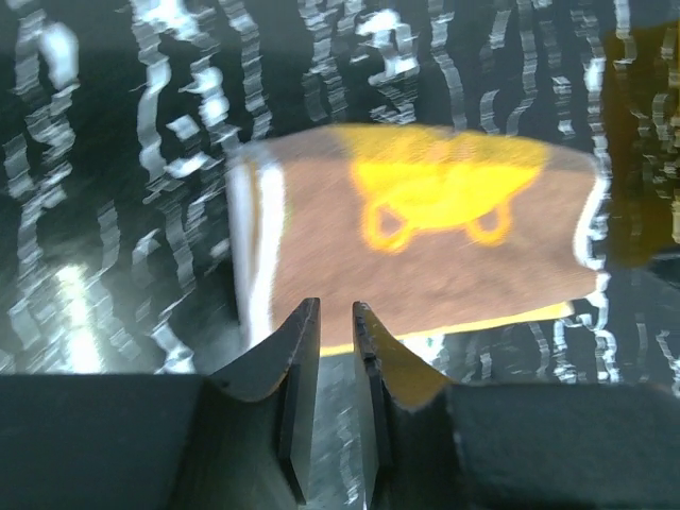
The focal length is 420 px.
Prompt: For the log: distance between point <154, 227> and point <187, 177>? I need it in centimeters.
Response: Going straight from point <154, 227> to point <187, 177> covers 3.2 centimeters.

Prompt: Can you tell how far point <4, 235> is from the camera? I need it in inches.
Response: Point <4, 235> lies at roughly 7.7 inches from the camera.

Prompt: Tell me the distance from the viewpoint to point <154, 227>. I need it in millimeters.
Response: Point <154, 227> has a depth from the camera of 221 millimeters.

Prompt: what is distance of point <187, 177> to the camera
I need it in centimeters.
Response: From the lens, point <187, 177> is about 22.5 centimeters away.

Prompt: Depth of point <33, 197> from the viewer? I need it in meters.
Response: The range from the camera to point <33, 197> is 0.200 meters.

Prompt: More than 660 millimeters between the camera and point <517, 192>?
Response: no

